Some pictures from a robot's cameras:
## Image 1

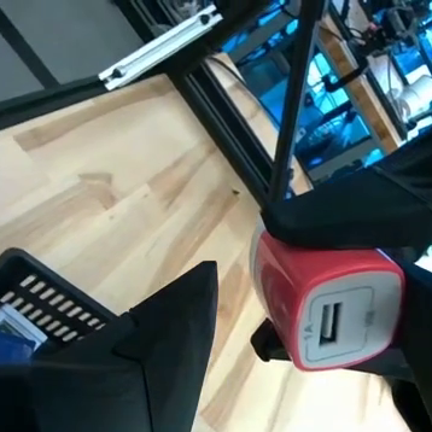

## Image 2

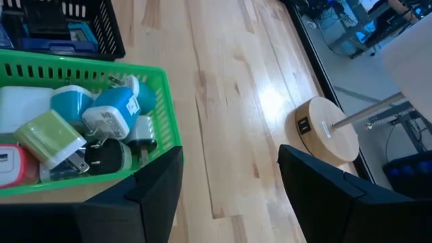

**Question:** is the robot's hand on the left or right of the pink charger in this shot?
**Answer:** Right.

